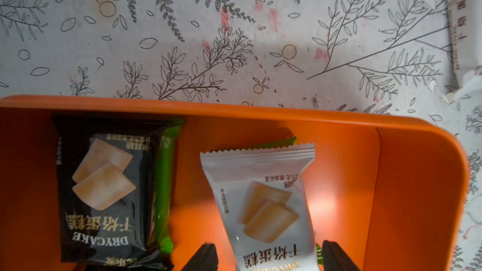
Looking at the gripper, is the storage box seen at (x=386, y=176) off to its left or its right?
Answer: Right
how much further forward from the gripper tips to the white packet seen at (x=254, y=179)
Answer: ~1.8 cm
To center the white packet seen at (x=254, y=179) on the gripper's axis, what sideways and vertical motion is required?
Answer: Left: 0.5 cm; up: 2.7 cm
